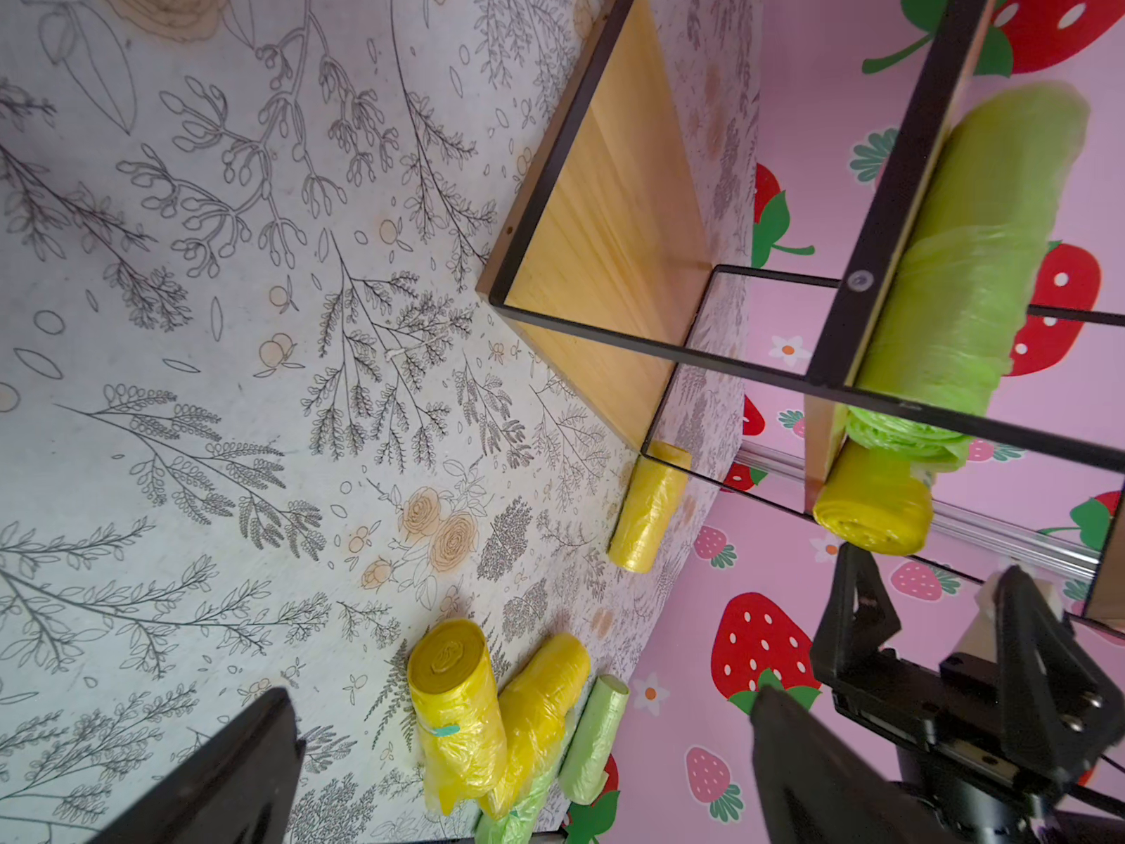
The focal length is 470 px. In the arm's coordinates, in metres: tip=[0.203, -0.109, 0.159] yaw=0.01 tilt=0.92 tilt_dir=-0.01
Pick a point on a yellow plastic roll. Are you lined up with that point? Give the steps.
Yellow plastic roll: pixel (453, 690)
Spot straight below the gripper: (215, 466)
Gap right in the image ≈ 0.065 m
Gap up in the image ≈ -0.160 m
Image right, in the arm's axes = (cos(yaw), sin(yaw)) = (cos(0.01), sin(0.01)) = (1.000, 0.010)
Image up, in the arm's axes = (-sin(yaw), cos(yaw)) = (-0.010, 1.000)
Move = gap right × image right + gap up × image up = 0.065 × (1.000, 0.010) + (-0.160) × (-0.010, 1.000) = (0.067, -0.159) m
New position = tip + move = (0.203, -0.109) + (0.067, -0.159) = (0.270, -0.268) m
Distance to move = √(0.067² + (-0.159)²) = 0.173 m
Lined up (within 0.02 m)? 0.173 ≥ 0.02, so no
